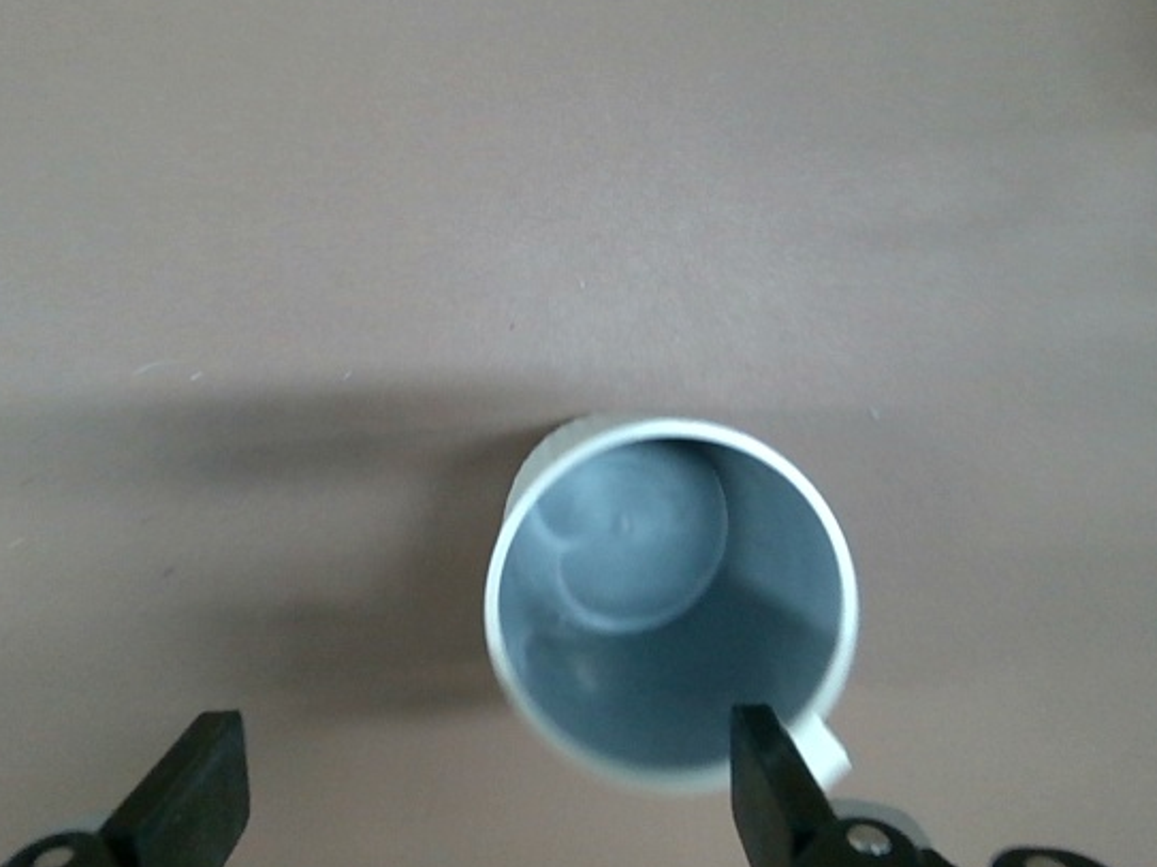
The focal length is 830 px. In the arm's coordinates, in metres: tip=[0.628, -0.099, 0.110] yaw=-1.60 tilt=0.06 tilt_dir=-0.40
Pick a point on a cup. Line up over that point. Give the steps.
Cup: at (671, 571)
Going straight down, the gripper lands at: (497, 649)
Offset right in the image ≈ 0.056 m
Offset up in the image ≈ 0.001 m
Image right, in the arm's axes = (cos(yaw), sin(yaw)) = (cos(-1.60), sin(-1.60)) = (-0.029, -1.000)
Image up, in the arm's axes = (-sin(yaw), cos(yaw)) = (1.000, -0.029)
Move = offset right * image right + offset up * image up = 0.056 * (-0.029, -1.000) + 0.001 * (1.000, -0.029) = (-0.001, -0.056) m
New position = tip + move = (0.628, -0.099) + (-0.001, -0.056) = (0.627, -0.155) m
Distance to move = sqrt((-0.001)^2 + (-0.056)^2) = 0.056 m
Lined up already (within 0.02 m)? 0.056 >= 0.02, so no
